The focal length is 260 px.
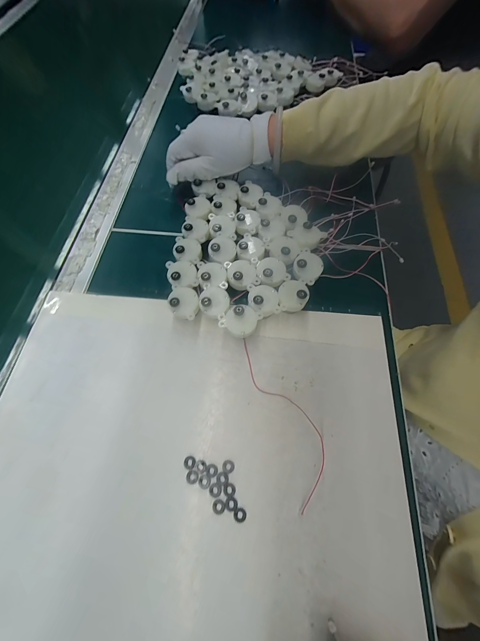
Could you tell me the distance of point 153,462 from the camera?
0.233 meters

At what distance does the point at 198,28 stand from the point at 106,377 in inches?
37.92

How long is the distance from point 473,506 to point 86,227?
19.15 inches

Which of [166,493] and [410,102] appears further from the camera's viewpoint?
[410,102]

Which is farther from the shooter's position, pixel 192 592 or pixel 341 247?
pixel 341 247

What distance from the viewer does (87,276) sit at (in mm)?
315

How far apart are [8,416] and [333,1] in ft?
2.939

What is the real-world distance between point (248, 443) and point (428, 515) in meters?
0.182

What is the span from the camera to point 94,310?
0.295 m

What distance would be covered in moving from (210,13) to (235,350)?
0.928 meters

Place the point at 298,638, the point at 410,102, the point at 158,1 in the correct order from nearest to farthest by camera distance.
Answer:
the point at 298,638 → the point at 410,102 → the point at 158,1

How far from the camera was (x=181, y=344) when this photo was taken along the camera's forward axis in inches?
11.14

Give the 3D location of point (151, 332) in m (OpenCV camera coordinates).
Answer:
(-0.099, 0.013, 0.289)

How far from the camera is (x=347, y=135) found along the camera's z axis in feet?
0.980

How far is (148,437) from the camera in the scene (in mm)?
245

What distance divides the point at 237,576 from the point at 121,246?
1.165ft

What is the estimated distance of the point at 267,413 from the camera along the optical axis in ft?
0.815

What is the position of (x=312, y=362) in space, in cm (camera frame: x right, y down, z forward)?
(7.4, 4.2, 26.6)

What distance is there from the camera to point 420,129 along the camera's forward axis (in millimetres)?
281

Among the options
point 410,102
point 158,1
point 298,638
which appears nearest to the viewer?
point 298,638

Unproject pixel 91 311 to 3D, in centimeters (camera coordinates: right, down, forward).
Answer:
(-16.8, -1.0, 29.4)

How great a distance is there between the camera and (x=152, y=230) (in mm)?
345
